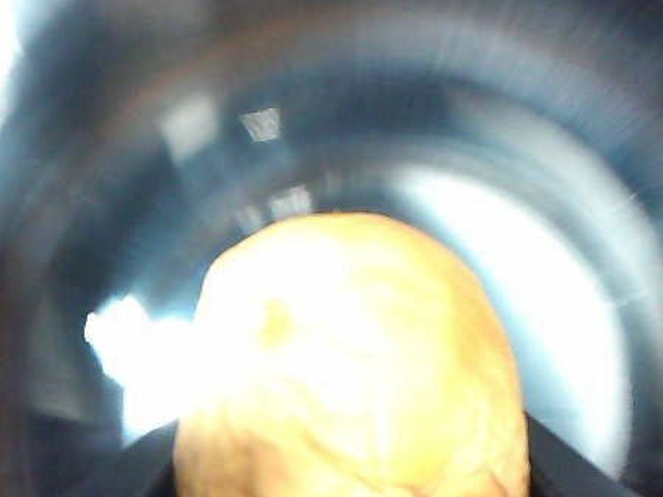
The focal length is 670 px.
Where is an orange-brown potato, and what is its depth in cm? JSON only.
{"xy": [353, 401], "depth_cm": 8.4}
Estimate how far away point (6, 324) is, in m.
0.149
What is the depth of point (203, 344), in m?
0.096
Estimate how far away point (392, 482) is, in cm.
8.1
